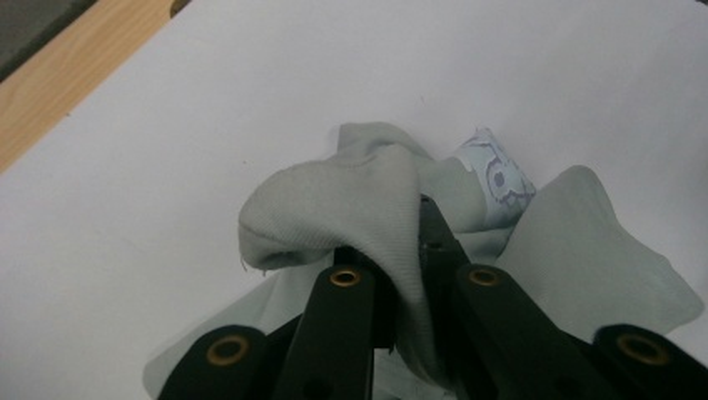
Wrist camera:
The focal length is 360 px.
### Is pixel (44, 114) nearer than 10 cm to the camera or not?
No

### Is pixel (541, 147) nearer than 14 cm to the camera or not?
No

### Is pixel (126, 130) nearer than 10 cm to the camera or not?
No

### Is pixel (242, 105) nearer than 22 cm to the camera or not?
No

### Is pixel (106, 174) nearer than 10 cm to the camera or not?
No

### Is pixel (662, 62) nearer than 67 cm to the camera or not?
Yes

